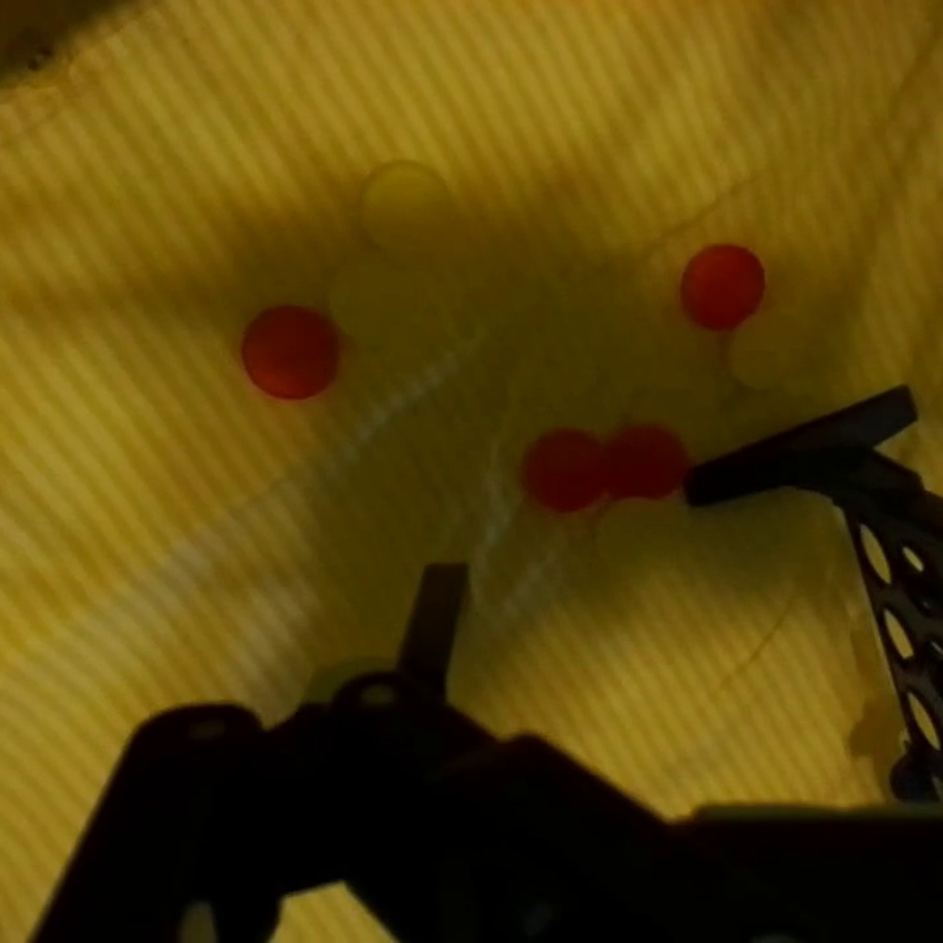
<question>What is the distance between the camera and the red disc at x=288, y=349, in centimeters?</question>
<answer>About 33.2 cm</answer>
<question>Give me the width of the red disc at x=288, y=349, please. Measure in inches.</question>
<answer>About 1.3 in</answer>
